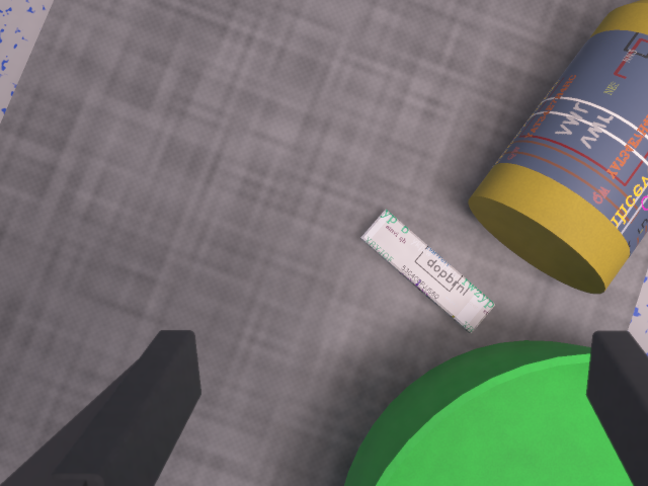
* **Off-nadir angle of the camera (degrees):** 4°
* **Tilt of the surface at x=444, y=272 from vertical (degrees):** 90°
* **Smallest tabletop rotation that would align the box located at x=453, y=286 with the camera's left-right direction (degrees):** 41°
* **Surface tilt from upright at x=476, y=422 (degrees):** 90°
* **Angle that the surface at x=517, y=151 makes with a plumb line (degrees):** 23°
